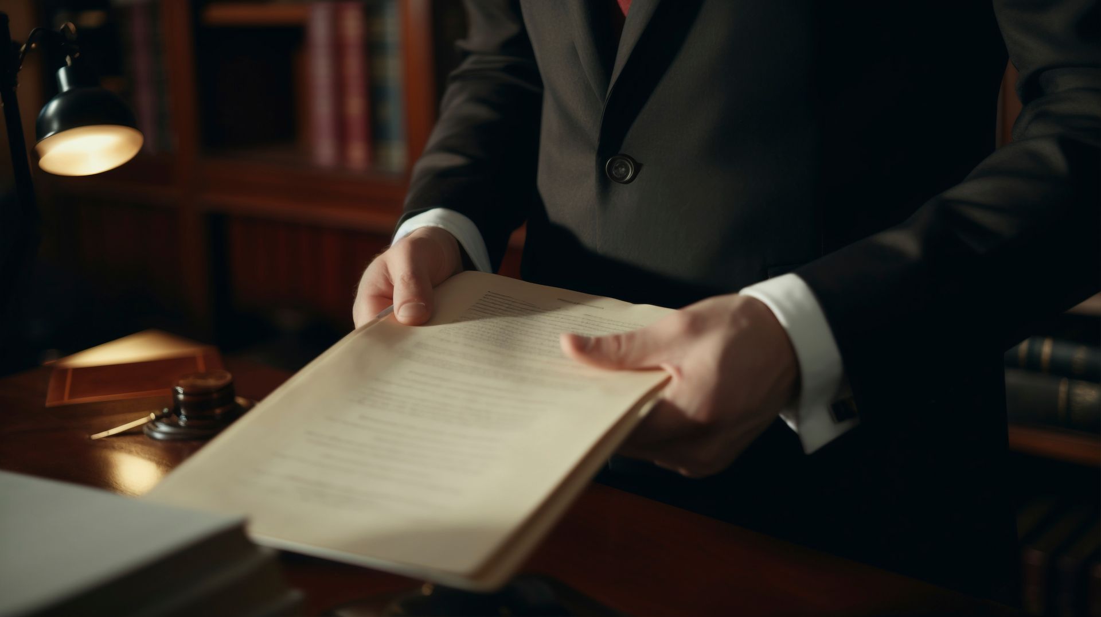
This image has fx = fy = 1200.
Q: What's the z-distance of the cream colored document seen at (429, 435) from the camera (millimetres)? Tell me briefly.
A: About 574 mm.
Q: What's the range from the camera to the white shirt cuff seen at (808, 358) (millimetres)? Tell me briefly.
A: 626 mm.
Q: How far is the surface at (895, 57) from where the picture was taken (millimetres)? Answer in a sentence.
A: I'd say 729 mm.
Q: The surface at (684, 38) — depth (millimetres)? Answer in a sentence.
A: It's 754 mm away.
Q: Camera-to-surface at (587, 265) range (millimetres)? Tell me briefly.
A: Roughly 845 mm.
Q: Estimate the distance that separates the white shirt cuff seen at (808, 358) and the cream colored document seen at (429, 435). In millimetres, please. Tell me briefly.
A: Estimated: 202 mm.
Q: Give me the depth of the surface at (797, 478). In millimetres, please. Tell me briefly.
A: Estimated at 787 mm.
